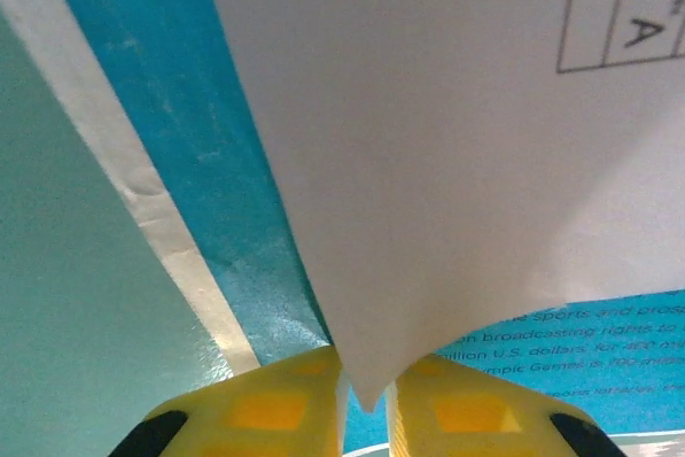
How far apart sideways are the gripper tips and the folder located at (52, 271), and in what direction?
5.0 centimeters to the left

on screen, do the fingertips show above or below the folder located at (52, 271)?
below

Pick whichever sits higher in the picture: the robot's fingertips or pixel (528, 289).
pixel (528, 289)

